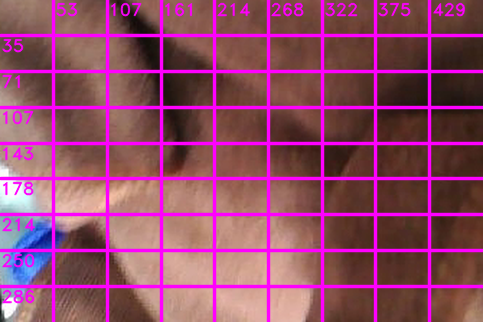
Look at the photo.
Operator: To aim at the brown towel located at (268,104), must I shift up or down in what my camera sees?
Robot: Up
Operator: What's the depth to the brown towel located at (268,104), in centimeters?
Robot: 14.0 cm
